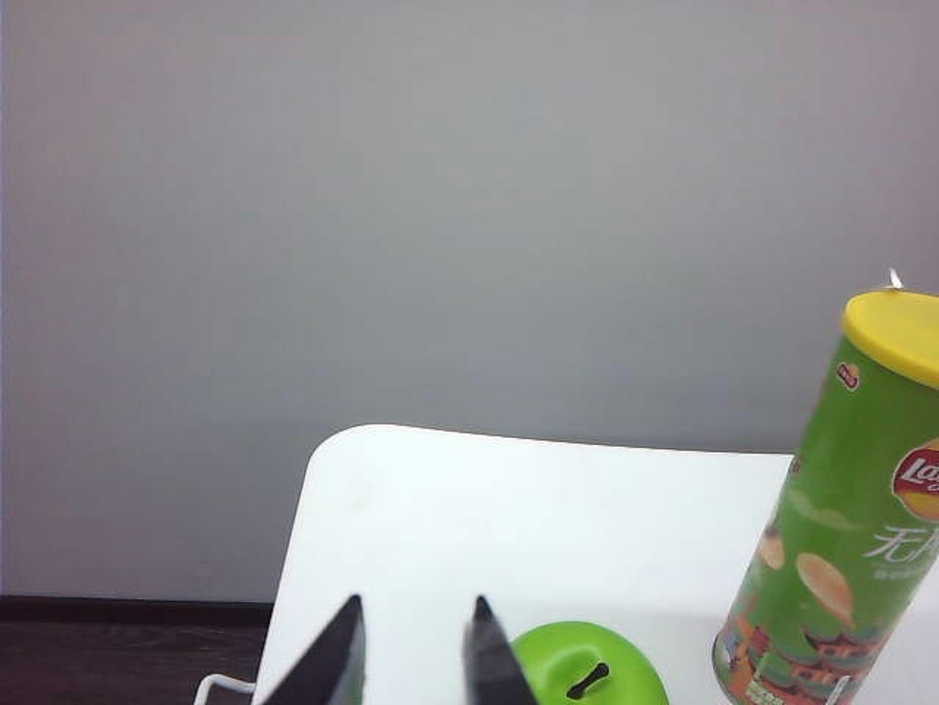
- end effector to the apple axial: 4.4 in.
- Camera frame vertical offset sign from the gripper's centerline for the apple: Down.
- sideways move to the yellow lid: Right: 6.1 in.
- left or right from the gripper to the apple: Right.
